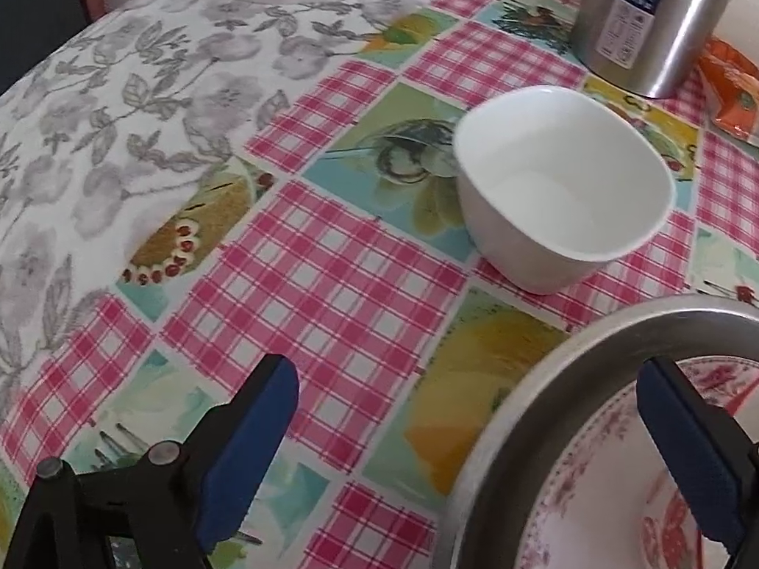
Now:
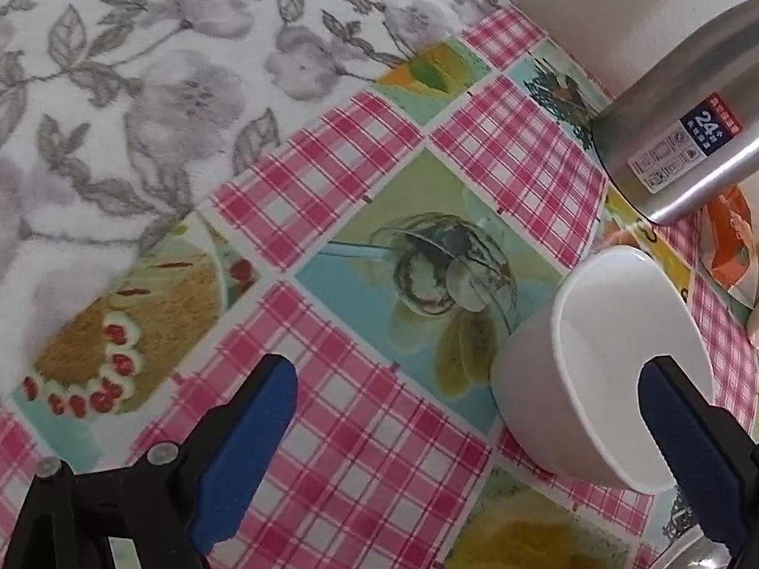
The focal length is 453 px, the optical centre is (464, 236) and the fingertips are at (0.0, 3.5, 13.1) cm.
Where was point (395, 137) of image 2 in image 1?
[373, 81]
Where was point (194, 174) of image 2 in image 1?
[231, 137]
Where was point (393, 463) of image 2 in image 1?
[376, 285]
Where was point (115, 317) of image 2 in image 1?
[183, 222]
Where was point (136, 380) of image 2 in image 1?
[195, 253]
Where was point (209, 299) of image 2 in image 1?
[243, 199]
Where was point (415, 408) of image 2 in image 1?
[395, 244]
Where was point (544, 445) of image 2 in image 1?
[519, 268]
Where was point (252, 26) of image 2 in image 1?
[261, 46]
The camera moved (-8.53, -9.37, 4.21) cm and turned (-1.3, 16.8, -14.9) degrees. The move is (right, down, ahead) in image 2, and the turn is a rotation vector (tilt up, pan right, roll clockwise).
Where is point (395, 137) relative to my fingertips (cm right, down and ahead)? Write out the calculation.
In image 1: (373, 81)
Lens distortion: too large to triangulate
Estimated depth ≈ 25.0 cm
Right of the camera ≈ -3.9 cm
Down from the camera ≈ -5.6 cm
From the fingertips = (right, down, depth) - fingertips = (-3.9, -5.6, 25.0) - (0.0, 3.5, 13.1) = (-3.9, -9.1, 11.9) cm
Between the fingers? no
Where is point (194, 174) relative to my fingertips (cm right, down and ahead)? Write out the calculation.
In image 1: (231, 137)
Lens distortion: too large to triangulate
Estimated depth ≈ 17.5 cm
Right of the camera ≈ -12.1 cm
Down from the camera ≈ -2.8 cm
From the fingertips = (right, down, depth) - fingertips = (-12.1, -2.8, 17.5) - (0.0, 3.5, 13.1) = (-12.1, -6.3, 4.4) cm
Between the fingers? no
